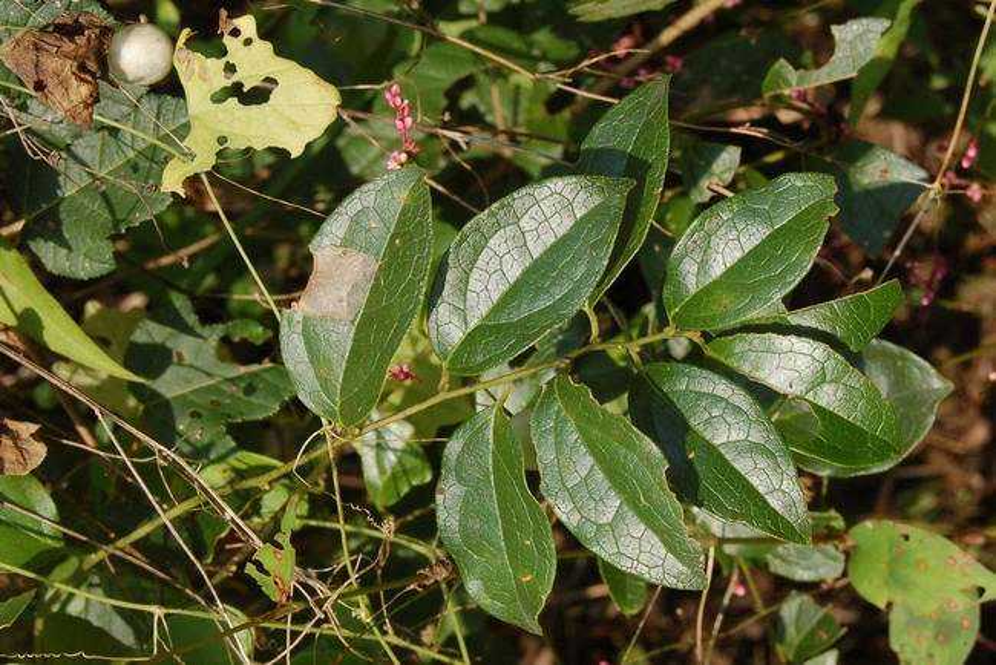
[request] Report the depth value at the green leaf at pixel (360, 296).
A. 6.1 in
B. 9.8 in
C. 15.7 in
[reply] C
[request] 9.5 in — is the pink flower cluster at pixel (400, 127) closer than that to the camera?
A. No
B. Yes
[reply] A
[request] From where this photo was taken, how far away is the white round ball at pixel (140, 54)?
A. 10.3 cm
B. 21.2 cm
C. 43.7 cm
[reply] C
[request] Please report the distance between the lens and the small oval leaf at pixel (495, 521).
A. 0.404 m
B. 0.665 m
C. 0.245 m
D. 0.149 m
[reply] A
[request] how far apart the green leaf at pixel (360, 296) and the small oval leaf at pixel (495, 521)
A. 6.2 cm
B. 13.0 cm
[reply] A
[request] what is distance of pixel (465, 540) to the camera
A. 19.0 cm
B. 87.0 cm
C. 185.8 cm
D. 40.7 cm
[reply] D
